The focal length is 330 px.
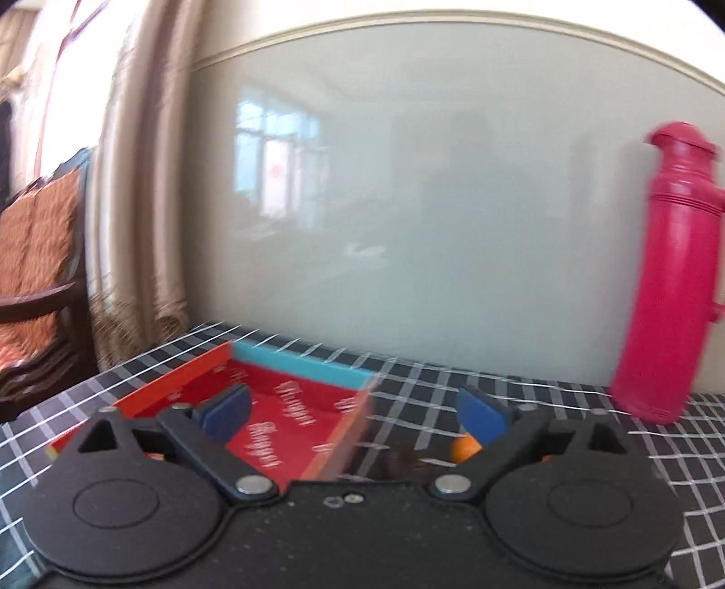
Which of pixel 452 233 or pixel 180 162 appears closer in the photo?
pixel 452 233

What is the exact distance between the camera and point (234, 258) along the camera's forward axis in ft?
1.941

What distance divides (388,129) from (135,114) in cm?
47.0

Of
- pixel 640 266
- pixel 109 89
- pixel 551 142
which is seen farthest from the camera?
pixel 109 89

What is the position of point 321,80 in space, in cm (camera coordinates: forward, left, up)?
(45.9, 5.5, 37.1)

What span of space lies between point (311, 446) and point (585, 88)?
0.580 m

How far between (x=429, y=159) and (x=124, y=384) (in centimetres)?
50.5

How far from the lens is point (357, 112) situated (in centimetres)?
45.5

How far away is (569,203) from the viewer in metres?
0.381

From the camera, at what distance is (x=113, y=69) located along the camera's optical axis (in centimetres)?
41.2

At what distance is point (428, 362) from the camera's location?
1.651ft

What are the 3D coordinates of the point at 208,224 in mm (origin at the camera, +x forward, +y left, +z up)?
(598, 287, 162)

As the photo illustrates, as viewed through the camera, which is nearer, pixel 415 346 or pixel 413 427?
pixel 413 427

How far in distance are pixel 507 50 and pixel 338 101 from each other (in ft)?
0.916

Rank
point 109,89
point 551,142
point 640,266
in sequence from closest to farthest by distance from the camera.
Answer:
1. point 640,266
2. point 551,142
3. point 109,89

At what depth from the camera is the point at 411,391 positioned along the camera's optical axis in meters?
0.393

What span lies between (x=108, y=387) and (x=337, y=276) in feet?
1.223

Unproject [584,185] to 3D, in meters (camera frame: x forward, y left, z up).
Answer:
(0.366, -0.317, 0.170)

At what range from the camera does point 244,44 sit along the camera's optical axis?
0.483 meters

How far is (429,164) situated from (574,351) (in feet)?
1.137

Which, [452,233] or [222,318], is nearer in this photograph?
[452,233]

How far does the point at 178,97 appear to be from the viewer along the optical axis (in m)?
0.479

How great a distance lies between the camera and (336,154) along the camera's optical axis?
1.584 ft
